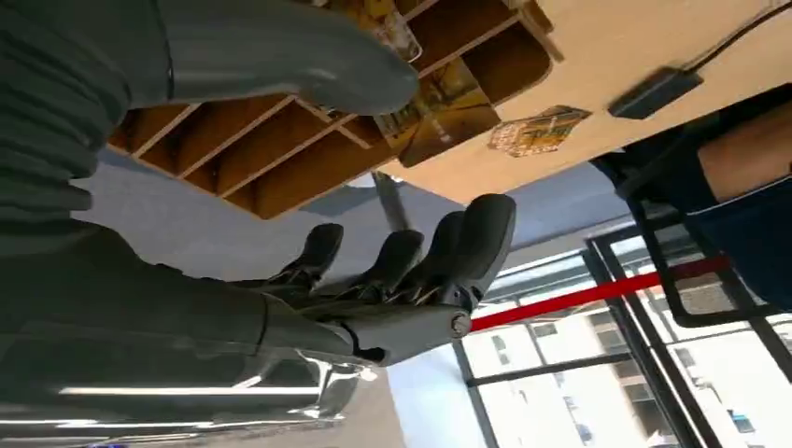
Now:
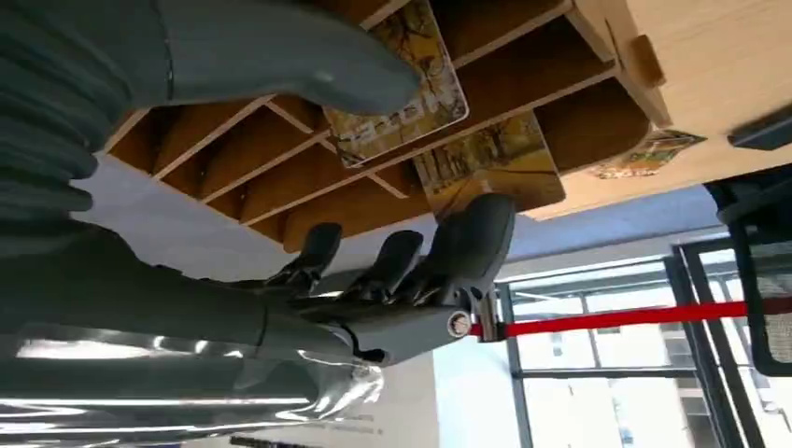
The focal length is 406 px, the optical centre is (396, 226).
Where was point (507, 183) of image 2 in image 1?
[453, 119]
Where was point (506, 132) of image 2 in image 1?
[445, 79]
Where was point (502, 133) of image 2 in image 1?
[442, 80]
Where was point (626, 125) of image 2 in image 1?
[533, 63]
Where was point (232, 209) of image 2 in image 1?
[208, 181]
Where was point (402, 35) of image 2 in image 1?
[357, 2]
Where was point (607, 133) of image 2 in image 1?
[521, 71]
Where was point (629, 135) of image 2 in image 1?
[536, 69]
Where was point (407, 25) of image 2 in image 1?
out of view
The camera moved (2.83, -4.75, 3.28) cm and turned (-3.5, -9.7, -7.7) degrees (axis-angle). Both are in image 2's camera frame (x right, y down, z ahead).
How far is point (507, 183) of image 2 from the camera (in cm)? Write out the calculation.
Match in image 1: (453, 119)
Lens distortion: small
With the camera's turn undone = (453, 119) rotated by (3.5, 9.7, 7.7) degrees = (544, 101)
Parallax in y = 101 - 183 = -82 px
Pixels from centre = 101 - 226 = -125 px
Depth = (focal length · move down - pixels from centre · move ahead) / parallax = (406 · (-4.75) - (-125) · 3.28) / (-82) = (-1928.5 - (-410)) / (-82) = -1518.5 / (-82) = 18.5 cm
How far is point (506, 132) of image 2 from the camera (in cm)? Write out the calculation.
Match in image 1: (445, 79)
Lens distortion: small
With the camera's turn undone = (445, 79) rotated by (3.5, 9.7, 7.7) degrees = (542, 57)
Parallax in y = 57 - 132 = -75 px
Pixels from centre = 57 - 226 = -169 px
Depth = (focal length · move down - pixels from centre · move ahead) / parallax = (406 · (-4.75) - (-169) · 3.28) / (-75) = (-1928.5 - (-554.32)) / (-75) = -1374.18 / (-75) = 18.3 cm
